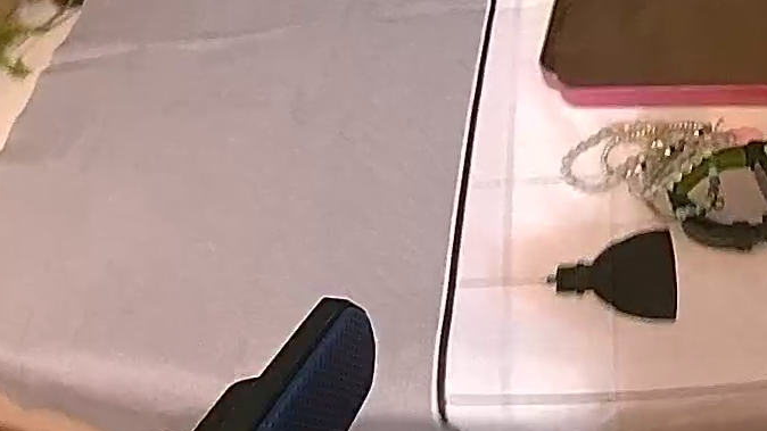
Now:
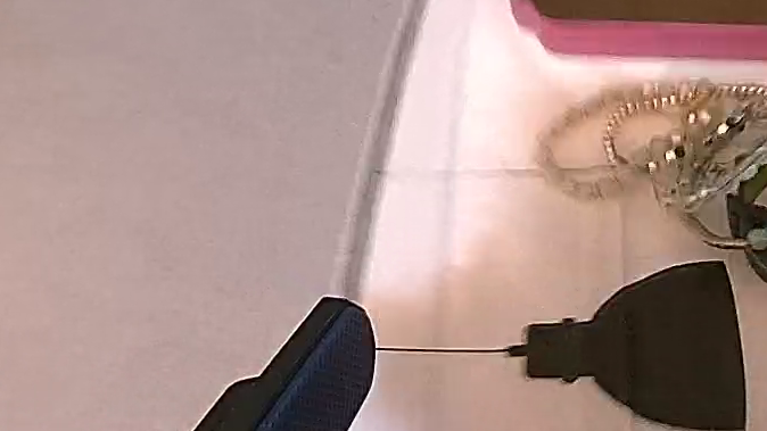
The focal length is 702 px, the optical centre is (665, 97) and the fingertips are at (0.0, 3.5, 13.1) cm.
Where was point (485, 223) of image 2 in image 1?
[530, 209]
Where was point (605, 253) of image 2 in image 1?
[601, 224]
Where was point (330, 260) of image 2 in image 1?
[441, 234]
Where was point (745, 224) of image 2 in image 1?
[676, 206]
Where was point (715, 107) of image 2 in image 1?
[666, 138]
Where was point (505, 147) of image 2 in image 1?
[540, 164]
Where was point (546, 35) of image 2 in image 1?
[565, 93]
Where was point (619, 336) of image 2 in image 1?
[608, 270]
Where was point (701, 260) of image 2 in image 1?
[655, 228]
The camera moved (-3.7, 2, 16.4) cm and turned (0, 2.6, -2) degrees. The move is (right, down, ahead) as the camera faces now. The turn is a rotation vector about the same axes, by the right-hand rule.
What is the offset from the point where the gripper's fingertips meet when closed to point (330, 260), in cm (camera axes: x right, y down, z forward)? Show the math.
Match in image 1: (441, 234)
Lens distortion: too large to triangulate
Depth by eye ≈ 21.2 cm
Right of the camera ≈ -11.2 cm
Down from the camera ≈ 5.5 cm
From the fingertips = (right, down, depth) − fingertips = (-11.2, 5.5, 21.2) − (0.0, 3.5, 13.1) = (-11.2, 2.0, 8.1) cm
Between the fingers? no
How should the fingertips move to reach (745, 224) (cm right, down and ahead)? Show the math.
Match in image 1: (676, 206)
Lens distortion: small
Corrected for the turn = (676, 206) rotated by (0, -2.6, 2) degrees = (640, 206)
Disparity in x = 640 − 745 = -105 px
Pixels from centre = 640 − 665 = -25 px
Depth = (focal length × move right − pixels from centre × move ahead) / disparity = (702 × (-3.7) − (-25) × 16.4) / (-105) = (-2597.4 − (-410)) / (-105) = -2187.4 / (-105) = 20.8 cm
Right of the camera = (x − centre x) × depth / focal length = (745 − 665) × 20.8 / 702 = 2.4 cm
Down from the camera = (y − centre y) × depth / focal length = (224 − 97) × 20.8 / 702 = 3.8 cm
From the fingertips = (right, down, depth) − fingertips = (2.4, 3.8, 20.8) − (0.0, 3.5, 13.1) = (2.4, 0.3, 7.7) cm
Between the fingers? no
